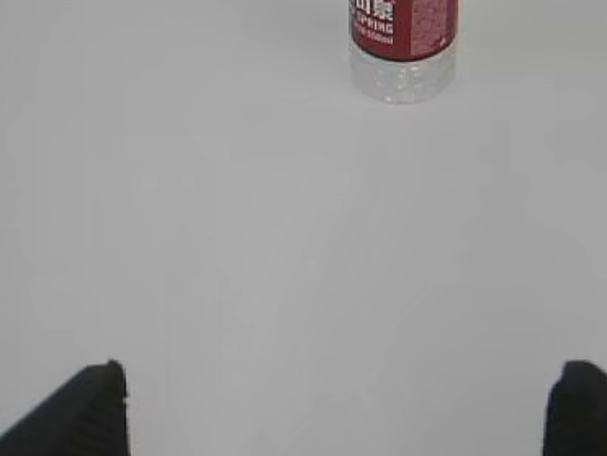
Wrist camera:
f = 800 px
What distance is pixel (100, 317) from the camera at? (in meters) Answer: 0.395
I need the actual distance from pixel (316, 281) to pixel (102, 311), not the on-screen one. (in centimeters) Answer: 10.5
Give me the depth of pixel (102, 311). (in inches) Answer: 15.7
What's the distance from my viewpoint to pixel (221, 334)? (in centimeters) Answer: 38.4
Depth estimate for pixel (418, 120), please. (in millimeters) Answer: 463
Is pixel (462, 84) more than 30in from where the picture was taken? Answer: No.
